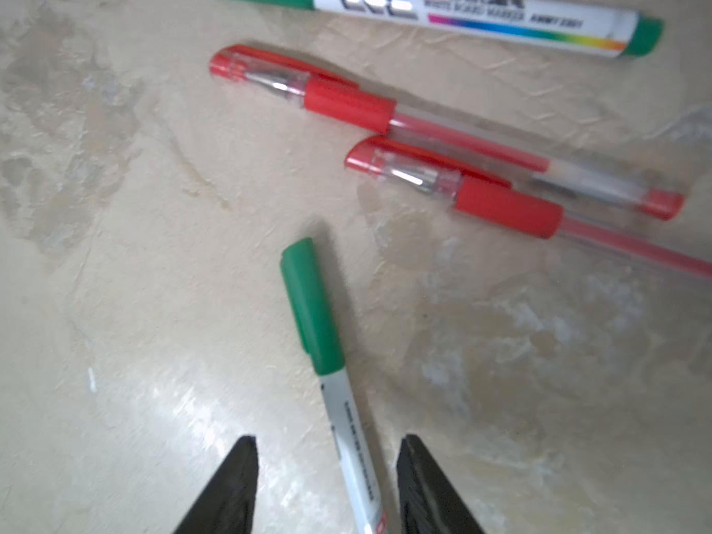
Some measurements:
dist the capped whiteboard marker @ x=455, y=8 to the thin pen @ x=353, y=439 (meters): 0.130
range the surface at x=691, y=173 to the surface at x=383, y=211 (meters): 0.090
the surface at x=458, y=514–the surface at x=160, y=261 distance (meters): 0.122
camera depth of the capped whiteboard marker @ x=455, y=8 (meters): 0.106
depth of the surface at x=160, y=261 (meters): 0.130
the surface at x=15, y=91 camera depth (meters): 0.134
